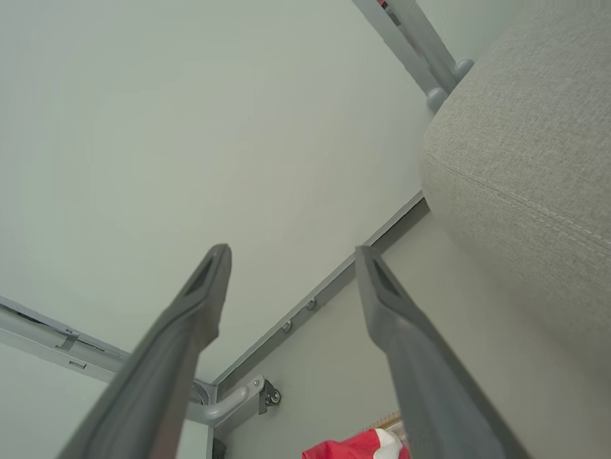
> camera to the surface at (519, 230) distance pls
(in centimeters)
Roughly 25.7 cm from the viewpoint.
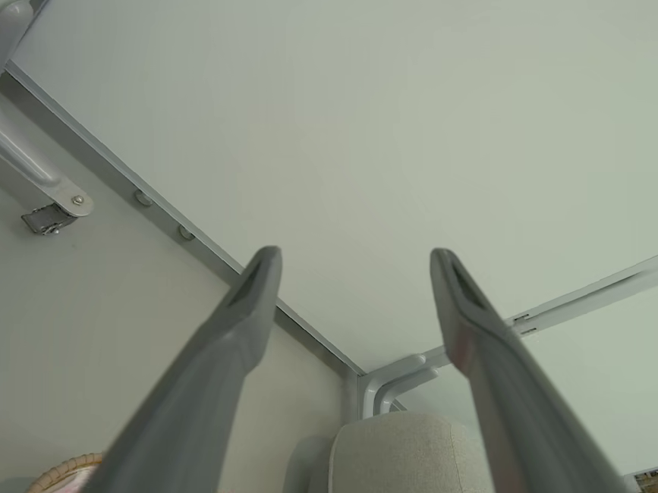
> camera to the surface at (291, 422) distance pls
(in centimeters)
Roughly 77.2 cm from the viewpoint.
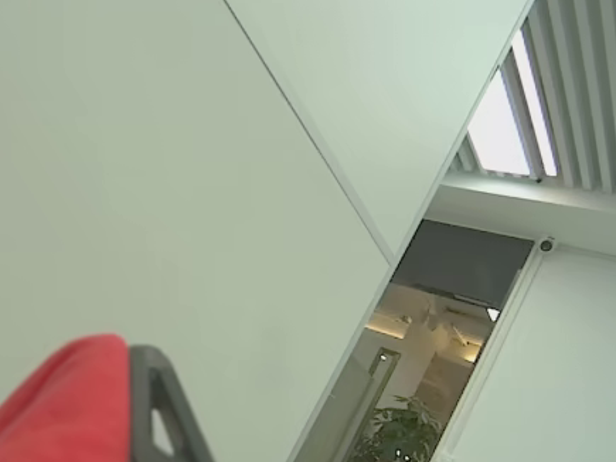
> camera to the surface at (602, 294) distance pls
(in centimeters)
Roughly 388.7 cm from the viewpoint.
